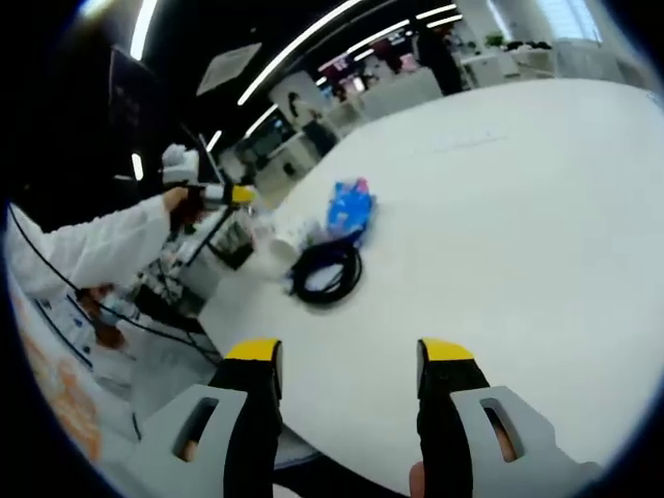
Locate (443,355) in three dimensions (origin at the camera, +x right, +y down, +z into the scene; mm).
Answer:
(44, 50, 80)

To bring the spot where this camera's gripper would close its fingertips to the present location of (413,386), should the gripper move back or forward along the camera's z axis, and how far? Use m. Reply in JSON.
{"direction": "forward", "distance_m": 0.034}

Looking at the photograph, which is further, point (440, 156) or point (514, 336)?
point (440, 156)

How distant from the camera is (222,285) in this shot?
584 millimetres

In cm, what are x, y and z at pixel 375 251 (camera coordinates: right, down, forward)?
(4.6, 1.4, 32.7)

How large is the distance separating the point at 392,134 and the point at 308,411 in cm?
80.2

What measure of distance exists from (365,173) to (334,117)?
7.819 feet

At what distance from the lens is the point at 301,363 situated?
24.7 cm

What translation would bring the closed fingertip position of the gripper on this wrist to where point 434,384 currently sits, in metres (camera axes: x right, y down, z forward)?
(0.022, -0.003, -0.064)

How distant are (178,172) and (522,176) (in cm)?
56.5

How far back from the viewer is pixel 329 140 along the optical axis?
350.9cm

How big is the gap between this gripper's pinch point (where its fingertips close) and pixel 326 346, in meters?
0.15

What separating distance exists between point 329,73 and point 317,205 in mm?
3604

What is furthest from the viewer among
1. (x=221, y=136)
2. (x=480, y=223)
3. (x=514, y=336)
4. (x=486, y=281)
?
(x=221, y=136)

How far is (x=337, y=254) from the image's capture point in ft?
1.11

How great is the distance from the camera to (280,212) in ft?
2.43

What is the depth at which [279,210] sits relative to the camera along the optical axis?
763 mm

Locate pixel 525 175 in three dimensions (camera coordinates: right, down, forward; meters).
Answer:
(0.280, -0.103, 0.242)

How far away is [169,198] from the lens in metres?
0.28

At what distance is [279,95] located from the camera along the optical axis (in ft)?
13.18

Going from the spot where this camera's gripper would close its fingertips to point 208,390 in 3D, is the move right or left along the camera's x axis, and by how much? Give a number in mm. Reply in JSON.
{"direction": "left", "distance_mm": 58}

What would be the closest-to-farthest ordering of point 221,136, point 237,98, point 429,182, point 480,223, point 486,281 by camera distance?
point 486,281 → point 480,223 → point 429,182 → point 237,98 → point 221,136

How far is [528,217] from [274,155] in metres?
5.15

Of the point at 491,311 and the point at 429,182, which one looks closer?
the point at 491,311

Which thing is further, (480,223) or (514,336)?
(480,223)

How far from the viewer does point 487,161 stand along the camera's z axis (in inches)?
12.56

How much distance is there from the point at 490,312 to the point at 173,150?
0.51m
